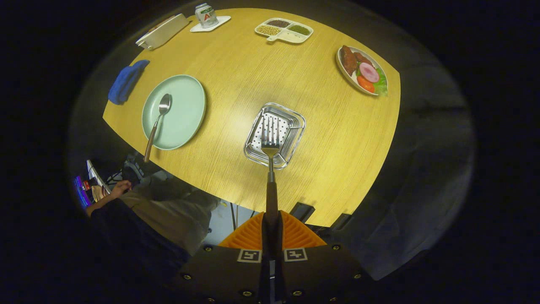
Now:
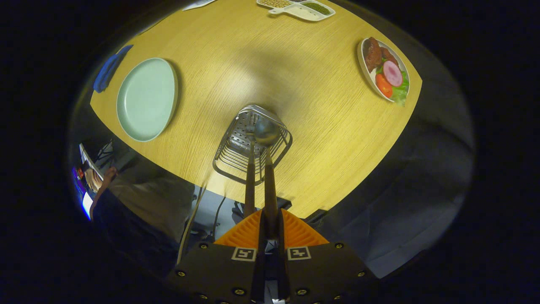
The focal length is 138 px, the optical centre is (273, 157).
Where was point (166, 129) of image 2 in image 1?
[192, 139]
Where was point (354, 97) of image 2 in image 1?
[345, 99]
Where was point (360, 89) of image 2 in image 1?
[347, 91]
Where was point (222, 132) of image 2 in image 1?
[243, 140]
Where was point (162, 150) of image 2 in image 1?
[185, 161]
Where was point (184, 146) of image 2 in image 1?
[208, 155]
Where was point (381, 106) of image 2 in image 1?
[369, 102]
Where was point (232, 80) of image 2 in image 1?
[249, 96]
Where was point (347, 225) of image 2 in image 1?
[374, 231]
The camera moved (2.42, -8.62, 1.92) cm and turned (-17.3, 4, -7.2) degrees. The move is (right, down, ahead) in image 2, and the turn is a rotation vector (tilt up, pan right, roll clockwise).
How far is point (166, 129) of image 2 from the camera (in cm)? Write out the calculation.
Match in image 1: (192, 139)
Lens distortion: too large to triangulate
Depth by eye: about 22.7 cm
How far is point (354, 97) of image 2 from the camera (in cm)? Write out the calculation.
Match in image 1: (345, 99)
Lens distortion: too large to triangulate
Depth by eye: about 22.0 cm
